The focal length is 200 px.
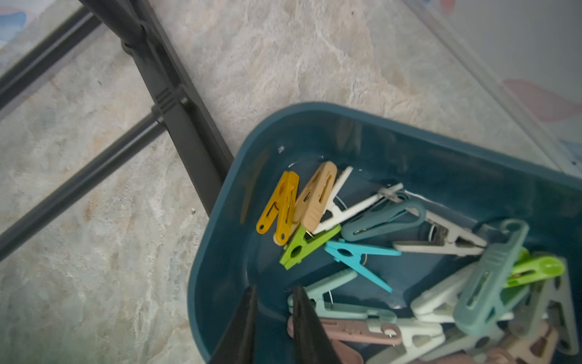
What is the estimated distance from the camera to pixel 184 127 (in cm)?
17.2

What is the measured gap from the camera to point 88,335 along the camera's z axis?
20.8 cm

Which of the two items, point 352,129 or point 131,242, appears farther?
point 131,242

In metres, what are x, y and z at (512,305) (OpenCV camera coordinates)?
(0.143, 0.069, 0.124)

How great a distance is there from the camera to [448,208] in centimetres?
15.9

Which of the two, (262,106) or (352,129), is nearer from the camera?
(352,129)

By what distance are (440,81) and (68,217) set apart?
0.405 m

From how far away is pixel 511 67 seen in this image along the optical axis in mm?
189

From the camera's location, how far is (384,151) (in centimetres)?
13.7

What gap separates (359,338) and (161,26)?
343 millimetres

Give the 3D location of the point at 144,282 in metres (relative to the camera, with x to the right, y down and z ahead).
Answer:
(-0.134, 0.094, 0.204)

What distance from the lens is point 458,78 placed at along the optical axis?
17.9 cm

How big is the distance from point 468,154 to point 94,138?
34.6 cm

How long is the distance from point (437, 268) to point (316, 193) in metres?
0.105

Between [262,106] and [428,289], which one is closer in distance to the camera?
[428,289]

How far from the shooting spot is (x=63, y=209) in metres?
0.209

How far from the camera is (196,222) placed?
0.666 feet
